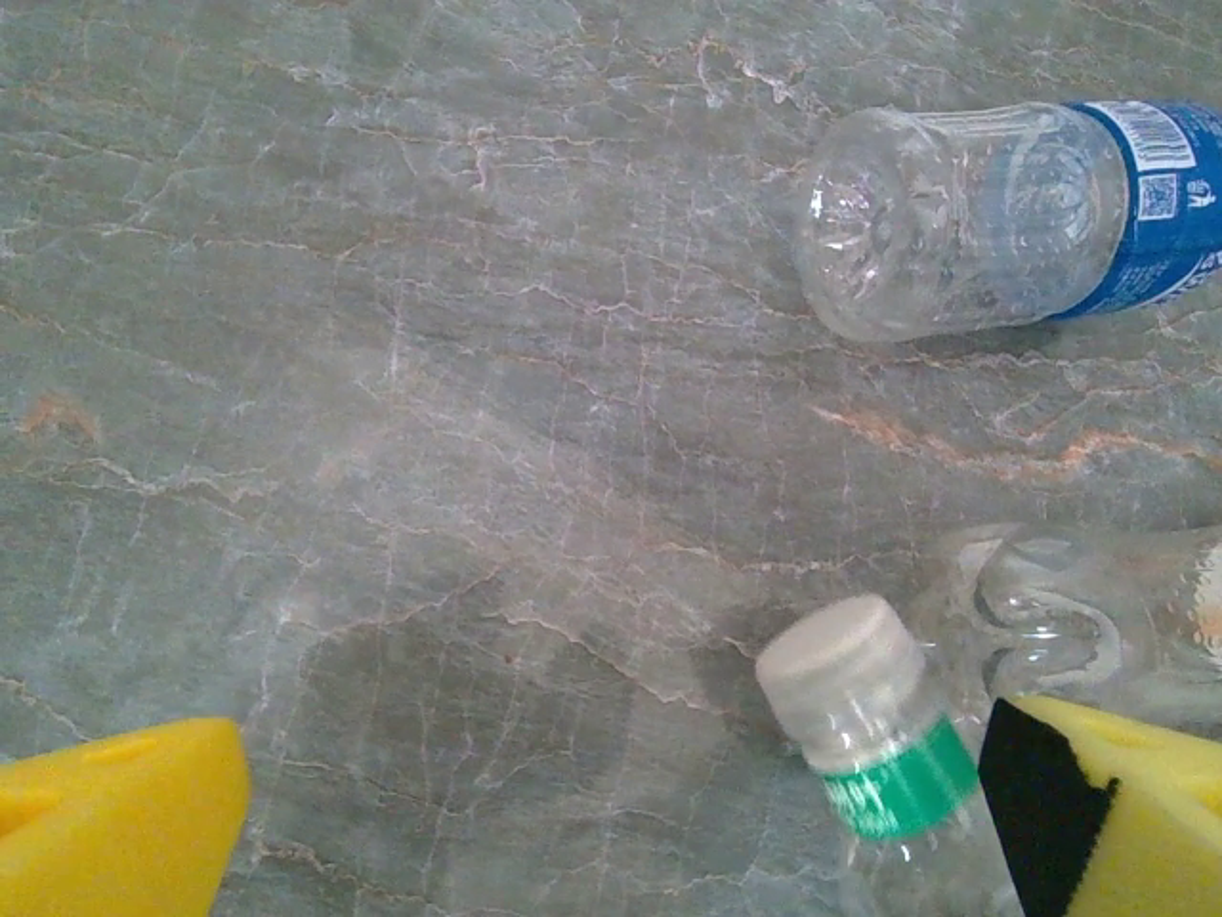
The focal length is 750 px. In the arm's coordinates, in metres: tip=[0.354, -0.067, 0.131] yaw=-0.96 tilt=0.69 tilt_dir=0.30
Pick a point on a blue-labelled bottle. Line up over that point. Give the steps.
Blue-labelled bottle: at (993, 213)
Where the gripper would land: (510, 671)
Error right in the picture ≈ 0.117 m
Error up in the picture ≈ 0.117 m
Picture right, in the arm's axes = (cos(yaw), sin(yaw)) = (cos(-0.96), sin(-0.96)) = (0.574, -0.819)
Picture up, in the arm's axes = (-sin(yaw), cos(yaw)) = (0.819, 0.574)
Move = error right × picture right + error up × picture up = 0.117 × (0.574, -0.819) + 0.117 × (0.819, 0.574) = (0.163, -0.029) m
New position = tip + move = (0.354, -0.067) + (0.163, -0.029) = (0.517, -0.096) m
Length of the move = √(0.163² + (-0.029)²) = 0.166 m
Lined up to begin with (within 0.02 m)? 0.166 ≥ 0.02, so no
